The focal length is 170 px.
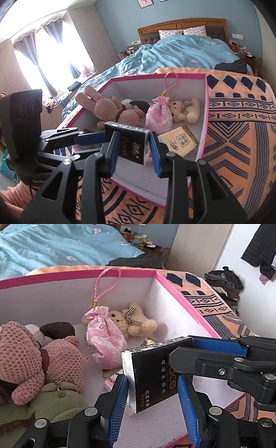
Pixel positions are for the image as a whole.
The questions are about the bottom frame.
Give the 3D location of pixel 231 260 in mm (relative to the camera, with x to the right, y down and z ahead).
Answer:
(952, -795, 1498)

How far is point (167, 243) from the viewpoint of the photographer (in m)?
2.19

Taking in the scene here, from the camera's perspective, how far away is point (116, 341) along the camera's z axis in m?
0.24

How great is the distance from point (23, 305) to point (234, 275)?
1651 millimetres

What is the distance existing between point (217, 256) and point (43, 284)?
1909mm

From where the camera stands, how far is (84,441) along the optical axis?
0.197 ft

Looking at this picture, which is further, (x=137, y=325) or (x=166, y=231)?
(x=166, y=231)

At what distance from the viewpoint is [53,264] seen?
66.4 cm

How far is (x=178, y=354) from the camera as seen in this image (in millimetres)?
118

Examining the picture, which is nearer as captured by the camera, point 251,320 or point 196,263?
point 251,320

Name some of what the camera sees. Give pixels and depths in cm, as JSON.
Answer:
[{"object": "green cloth toy", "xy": [41, 406], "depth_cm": 13.5}, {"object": "pink-rimmed box", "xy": [69, 275], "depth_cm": 22.8}, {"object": "knitted pink rabbit", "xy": [12, 353], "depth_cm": 12.6}]

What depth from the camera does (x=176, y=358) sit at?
4.71 inches

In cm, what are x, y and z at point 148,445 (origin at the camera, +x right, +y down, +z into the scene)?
(1.0, 13.6, 18.3)

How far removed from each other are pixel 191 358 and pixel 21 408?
16.0 cm

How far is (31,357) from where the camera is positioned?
146 millimetres

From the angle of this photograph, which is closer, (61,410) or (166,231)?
(61,410)

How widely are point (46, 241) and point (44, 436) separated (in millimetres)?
1250

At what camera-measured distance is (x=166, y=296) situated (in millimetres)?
273
